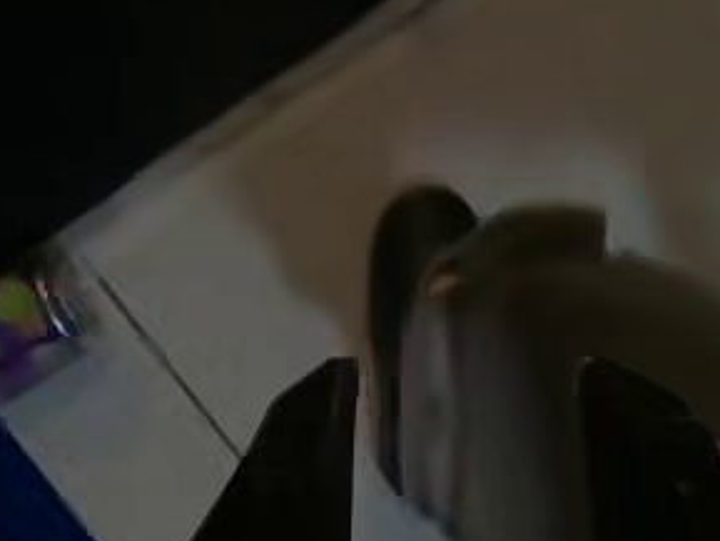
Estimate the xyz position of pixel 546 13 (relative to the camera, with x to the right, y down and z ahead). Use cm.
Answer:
(11.0, -15.0, 59.3)

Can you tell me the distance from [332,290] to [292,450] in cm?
52.2

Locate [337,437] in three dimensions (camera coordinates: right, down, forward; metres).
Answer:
(-0.002, 0.016, 0.099)

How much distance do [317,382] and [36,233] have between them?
0.517 metres

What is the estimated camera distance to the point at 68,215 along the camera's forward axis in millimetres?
594

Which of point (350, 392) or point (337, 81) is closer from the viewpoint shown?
point (350, 392)

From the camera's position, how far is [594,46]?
1.962 ft

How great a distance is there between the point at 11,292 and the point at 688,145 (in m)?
0.400

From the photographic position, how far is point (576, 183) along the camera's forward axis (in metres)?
0.612

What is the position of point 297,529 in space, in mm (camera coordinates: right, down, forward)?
(-5, 22, 85)

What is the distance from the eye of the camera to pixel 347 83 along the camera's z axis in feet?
1.949

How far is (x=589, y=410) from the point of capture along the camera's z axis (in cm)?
10.7

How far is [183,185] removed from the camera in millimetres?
599

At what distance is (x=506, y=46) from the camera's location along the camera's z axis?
1.953ft

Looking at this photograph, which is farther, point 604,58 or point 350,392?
point 604,58

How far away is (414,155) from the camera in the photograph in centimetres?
60.5

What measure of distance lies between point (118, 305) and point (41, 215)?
67 mm

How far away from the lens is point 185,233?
60.3cm

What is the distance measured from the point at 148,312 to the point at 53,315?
6.9 centimetres

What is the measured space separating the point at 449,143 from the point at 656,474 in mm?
523
